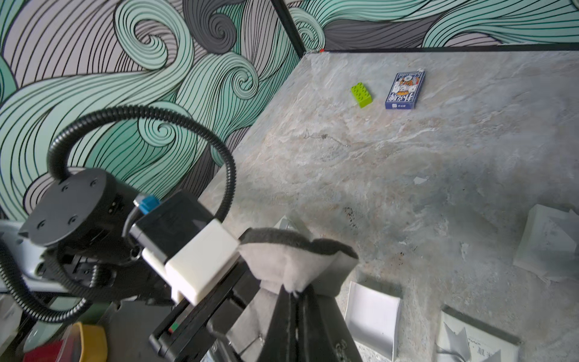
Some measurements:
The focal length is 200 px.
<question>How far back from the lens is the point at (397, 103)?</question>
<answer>Its depth is about 46.0 cm.</answer>
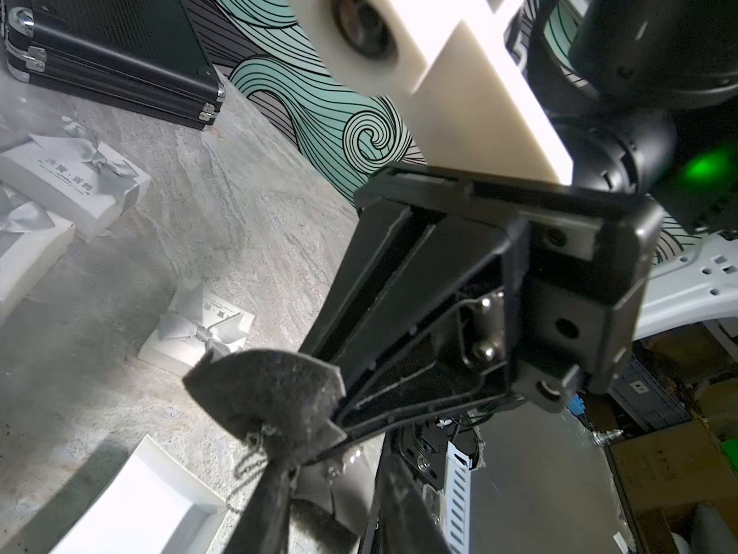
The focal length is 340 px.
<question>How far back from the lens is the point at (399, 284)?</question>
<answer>Its depth is about 10.5 cm.</answer>
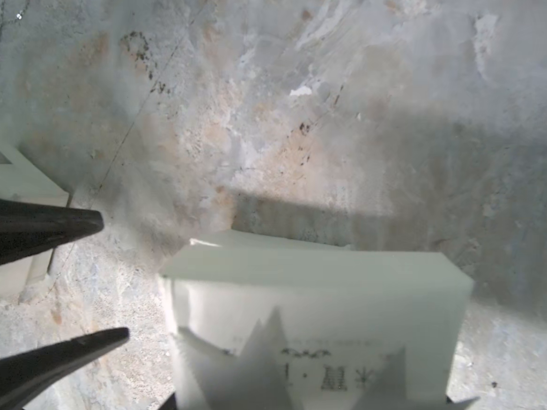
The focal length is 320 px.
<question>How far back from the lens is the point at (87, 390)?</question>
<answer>Its depth is about 23.8 cm.</answer>
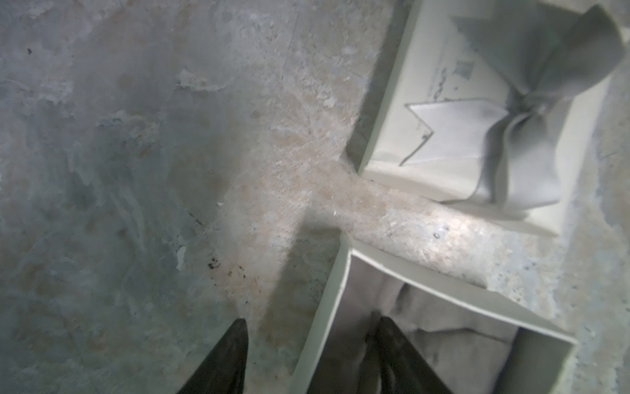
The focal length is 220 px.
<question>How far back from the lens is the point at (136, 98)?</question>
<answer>Its depth is about 11.0 cm.</answer>
